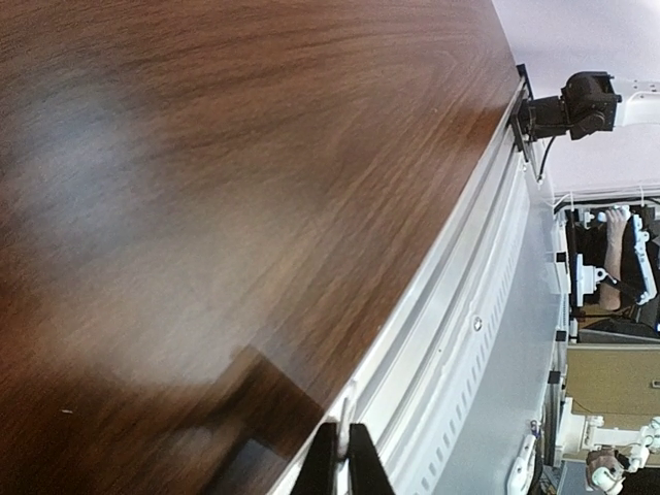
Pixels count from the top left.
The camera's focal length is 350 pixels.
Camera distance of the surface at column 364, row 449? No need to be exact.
8 cm
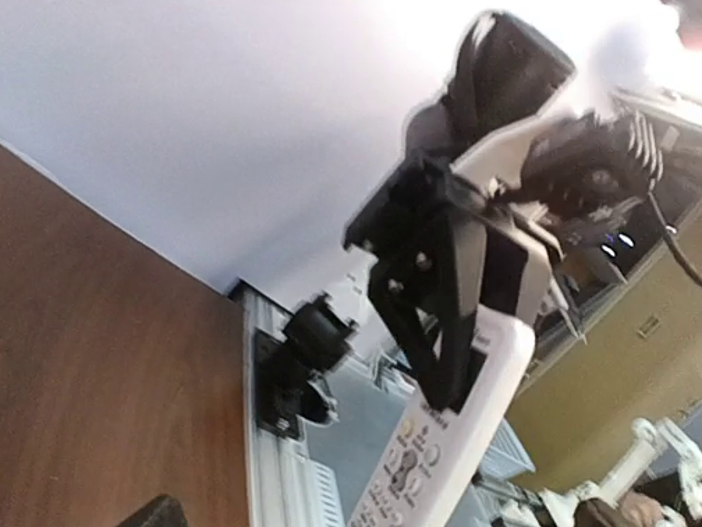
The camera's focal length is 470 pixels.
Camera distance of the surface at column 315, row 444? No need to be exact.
58 cm
